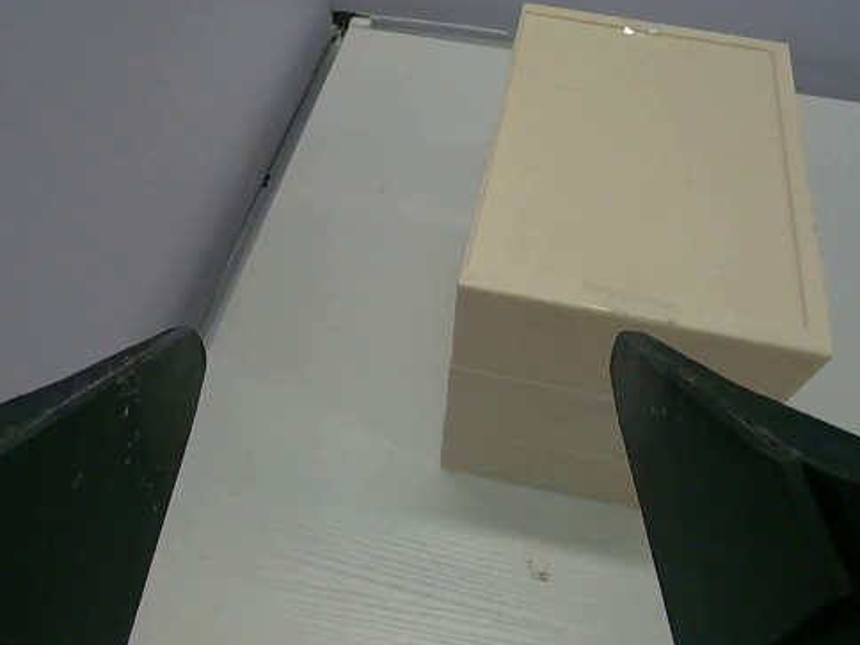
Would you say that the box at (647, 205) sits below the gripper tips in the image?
No
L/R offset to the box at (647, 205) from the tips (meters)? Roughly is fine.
Right by 0.11 m
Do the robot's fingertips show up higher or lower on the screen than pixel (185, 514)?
Higher
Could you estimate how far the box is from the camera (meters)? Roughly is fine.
About 0.35 m
